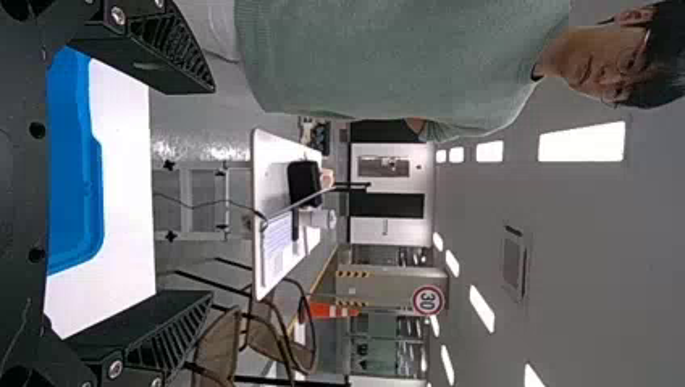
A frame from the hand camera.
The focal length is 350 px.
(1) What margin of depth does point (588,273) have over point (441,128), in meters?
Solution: 1.70 m
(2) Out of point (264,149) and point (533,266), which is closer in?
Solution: point (264,149)
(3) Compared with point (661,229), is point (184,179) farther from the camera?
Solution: no
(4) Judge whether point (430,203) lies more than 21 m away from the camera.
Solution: no
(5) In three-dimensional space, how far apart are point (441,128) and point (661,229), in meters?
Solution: 1.94 m
